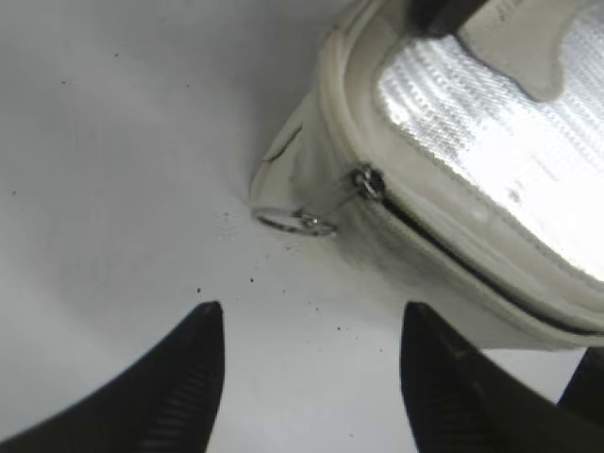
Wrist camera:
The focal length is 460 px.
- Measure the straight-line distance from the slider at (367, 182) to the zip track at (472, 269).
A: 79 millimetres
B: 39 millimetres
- B: 39 millimetres
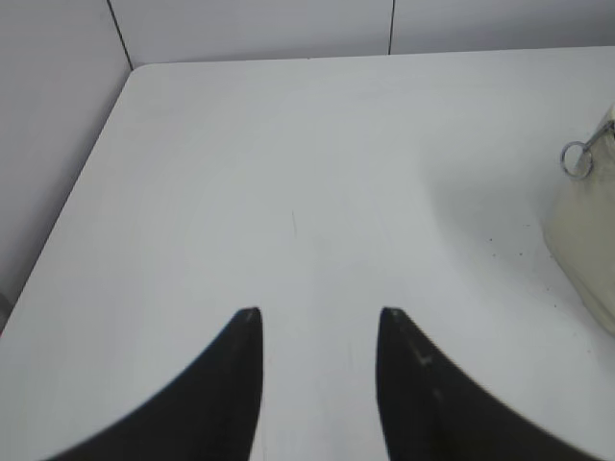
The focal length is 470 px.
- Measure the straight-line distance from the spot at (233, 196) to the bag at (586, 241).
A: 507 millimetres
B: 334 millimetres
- B: 334 millimetres
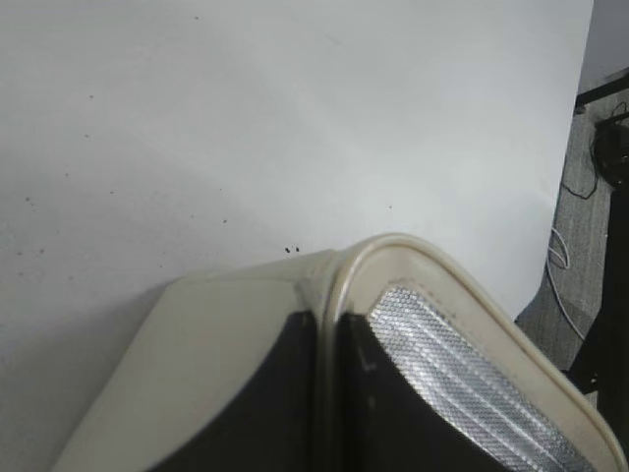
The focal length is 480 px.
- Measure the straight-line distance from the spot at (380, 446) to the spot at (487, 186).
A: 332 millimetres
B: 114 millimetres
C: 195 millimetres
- A: 332 millimetres
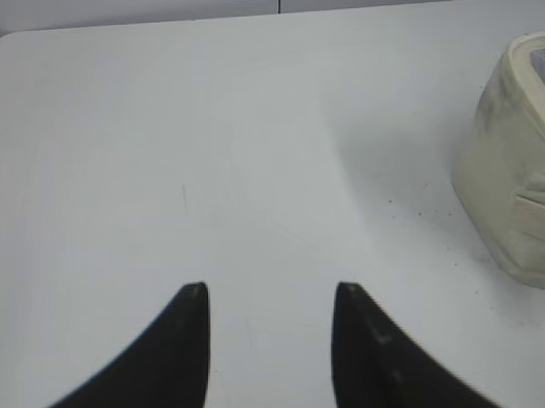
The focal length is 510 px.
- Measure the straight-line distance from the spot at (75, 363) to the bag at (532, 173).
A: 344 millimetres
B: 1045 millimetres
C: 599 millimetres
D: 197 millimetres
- A: 344 millimetres
